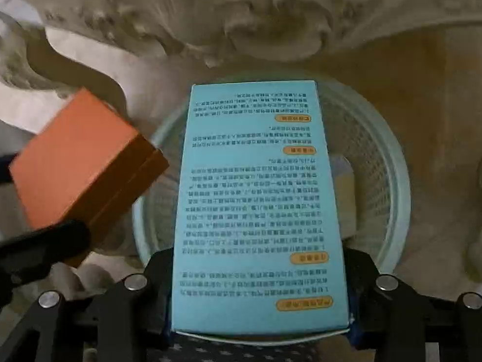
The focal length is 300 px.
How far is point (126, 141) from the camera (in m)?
0.116
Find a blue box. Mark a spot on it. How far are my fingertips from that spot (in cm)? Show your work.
Where the fingertips would meet: at (264, 231), depth ≈ 12.9 cm
Blue box: at (257, 200), depth ≈ 8.2 cm
Ahead = object depth - fingertip depth = 8.2 - 12.9 = -4.7 cm
Right of the fingertips ≈ -0.2 cm
Down from the fingertips ≈ -2.2 cm
Total distance = √(ahead² + right² + down²) = √((-4.7)² + (-0.2)² + (-2.2)²) = 5.2 cm
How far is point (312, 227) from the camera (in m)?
0.079
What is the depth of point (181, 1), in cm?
17.7
